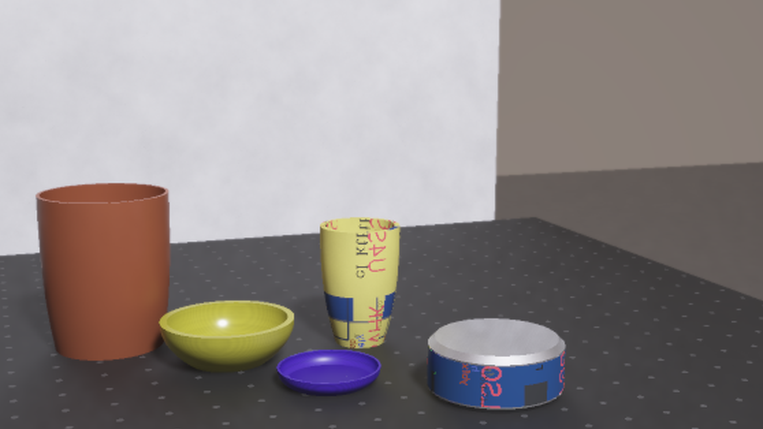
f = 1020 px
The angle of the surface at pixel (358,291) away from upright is 6 degrees.
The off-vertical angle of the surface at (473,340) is 90 degrees.
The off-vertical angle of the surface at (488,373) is 0 degrees.
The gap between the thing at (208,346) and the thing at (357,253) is 2.7 centimetres.
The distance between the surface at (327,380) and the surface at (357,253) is 9.3 centimetres.
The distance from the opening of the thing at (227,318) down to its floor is 2.6 centimetres.
